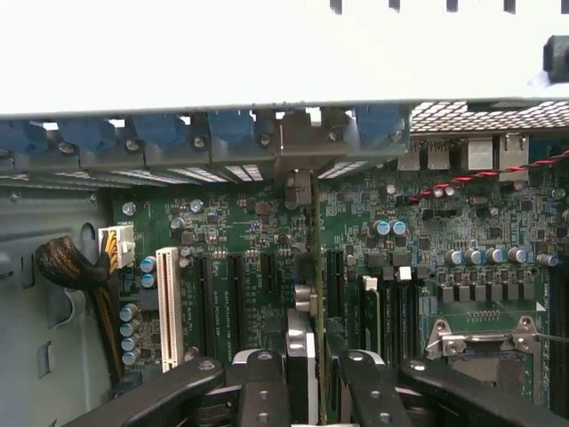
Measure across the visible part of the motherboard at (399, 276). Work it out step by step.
True span ≈ 26.5 cm
Endpoints: (136, 258), (549, 287)
Span in pixels = √((549 − 136)² + (287 − 258)²) = 414 px
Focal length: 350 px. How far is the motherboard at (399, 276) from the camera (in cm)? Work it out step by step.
Depth = focal length × true span ÷ span in pixels = 350 × 26.5 ÷ 414 = 22.4 cm
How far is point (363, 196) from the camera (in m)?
0.220
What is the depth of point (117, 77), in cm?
6.7
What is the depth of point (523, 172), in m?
0.191
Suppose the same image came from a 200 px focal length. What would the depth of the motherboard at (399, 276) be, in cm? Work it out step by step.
Depth = focal length × true span ÷ span in pixels = 200 × 26.5 ÷ 414 = 12.8 cm
